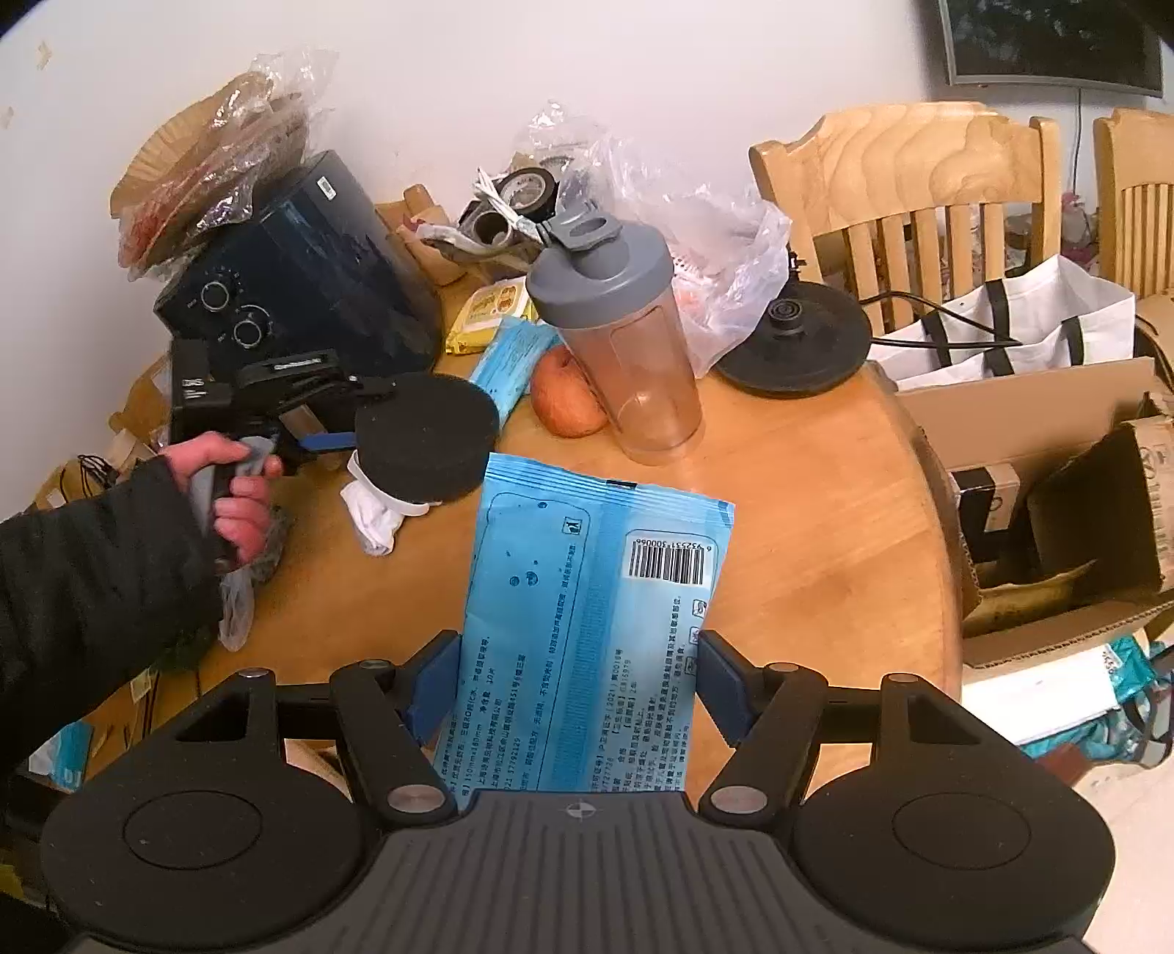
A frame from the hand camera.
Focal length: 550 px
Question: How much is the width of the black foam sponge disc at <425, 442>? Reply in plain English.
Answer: The black foam sponge disc at <425, 442>: about 0.115 m.

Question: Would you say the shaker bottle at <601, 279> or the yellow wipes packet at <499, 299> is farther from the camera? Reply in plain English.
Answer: Farther: the yellow wipes packet

